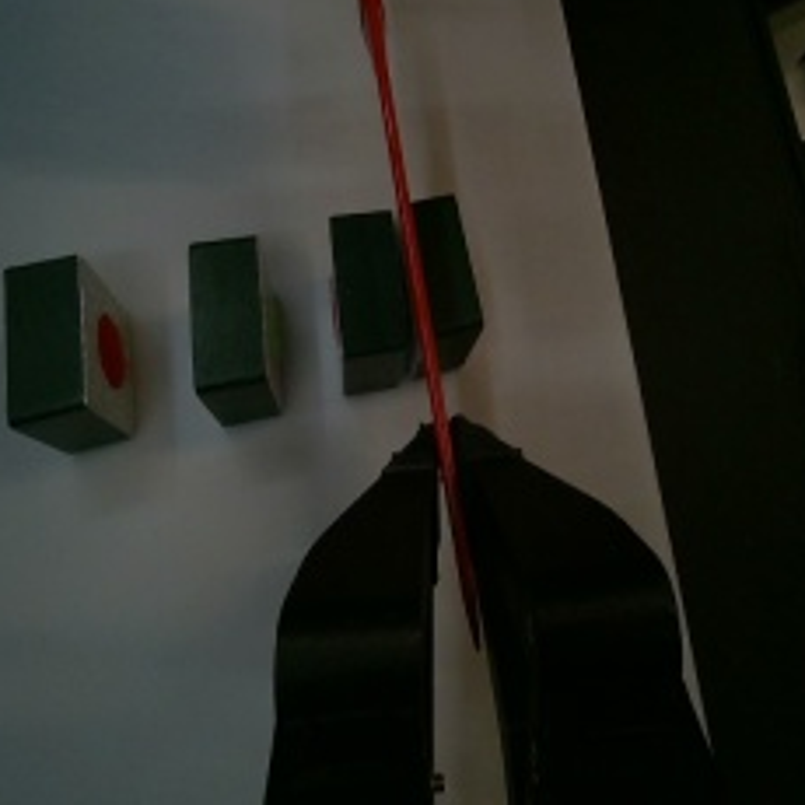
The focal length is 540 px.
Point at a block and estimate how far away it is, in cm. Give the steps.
Position in the image: (71, 390)
Endpoints: (10, 355), (132, 351)
Size in pixels = sqrt((132 - 10)^2 + (355 - 351)^2) = 122 px
Real size ≈ 3.5 cm
Depth = focal length * real size / size in pixels = 540 * 3.5 / 122 = 15.5 cm
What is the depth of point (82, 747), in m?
0.16
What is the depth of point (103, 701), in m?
0.16
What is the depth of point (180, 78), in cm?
20.8
